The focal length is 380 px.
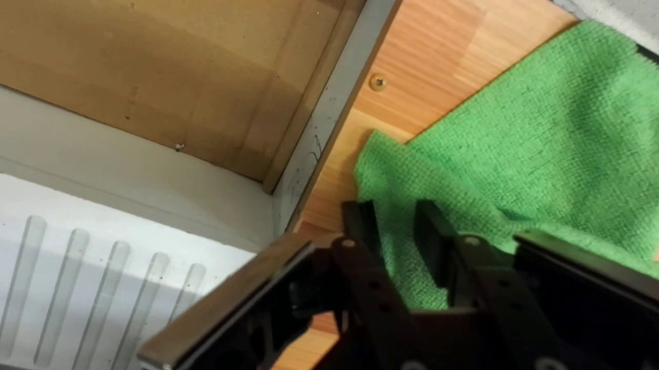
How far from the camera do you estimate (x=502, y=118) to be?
18.1 centimetres

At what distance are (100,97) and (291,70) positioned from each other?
12.9cm

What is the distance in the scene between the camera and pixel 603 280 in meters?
0.10

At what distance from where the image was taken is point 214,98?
0.26 meters

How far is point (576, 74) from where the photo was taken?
17.7cm

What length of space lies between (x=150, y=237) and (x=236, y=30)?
5.49 inches

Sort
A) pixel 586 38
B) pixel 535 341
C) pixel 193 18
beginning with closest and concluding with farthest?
pixel 535 341 → pixel 586 38 → pixel 193 18

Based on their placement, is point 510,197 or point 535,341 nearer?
point 535,341

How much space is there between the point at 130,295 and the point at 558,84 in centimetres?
23.4

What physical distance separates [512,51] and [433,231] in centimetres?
9.7

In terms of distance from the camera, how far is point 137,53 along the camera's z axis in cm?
24.3

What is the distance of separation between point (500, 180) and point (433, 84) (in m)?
0.06

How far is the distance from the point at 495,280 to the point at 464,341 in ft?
0.06

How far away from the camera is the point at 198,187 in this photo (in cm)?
24.3

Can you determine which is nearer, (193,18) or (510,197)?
(510,197)

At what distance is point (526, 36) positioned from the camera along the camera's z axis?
17.2 cm

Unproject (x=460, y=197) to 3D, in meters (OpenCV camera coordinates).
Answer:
(0.059, 0.005, 0.169)

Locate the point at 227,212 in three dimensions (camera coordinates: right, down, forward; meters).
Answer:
(-0.061, 0.016, 0.228)

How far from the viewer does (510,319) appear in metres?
0.08

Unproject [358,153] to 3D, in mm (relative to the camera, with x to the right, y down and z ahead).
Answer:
(14, -15, 182)

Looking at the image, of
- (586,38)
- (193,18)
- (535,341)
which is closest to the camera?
(535,341)

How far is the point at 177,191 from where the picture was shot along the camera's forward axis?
22.4 centimetres

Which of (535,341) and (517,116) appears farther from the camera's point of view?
(517,116)
